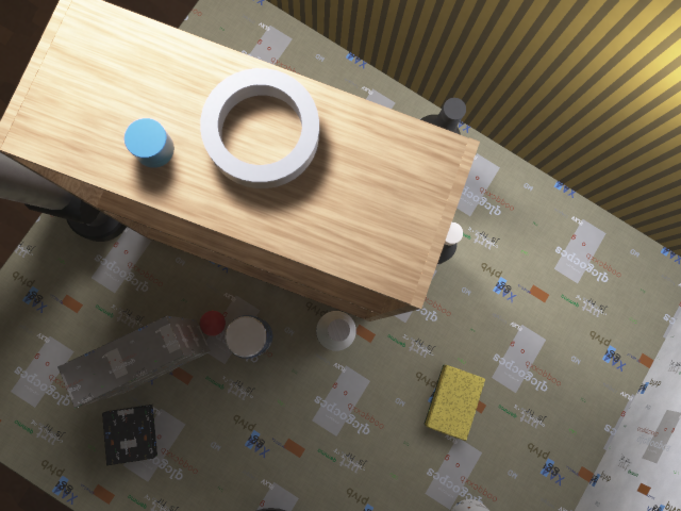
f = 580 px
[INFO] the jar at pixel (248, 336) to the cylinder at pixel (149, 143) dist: 434 mm
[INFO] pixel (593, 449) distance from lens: 997 mm
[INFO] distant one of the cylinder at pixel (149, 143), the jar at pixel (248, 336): the jar
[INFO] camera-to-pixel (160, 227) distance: 765 mm
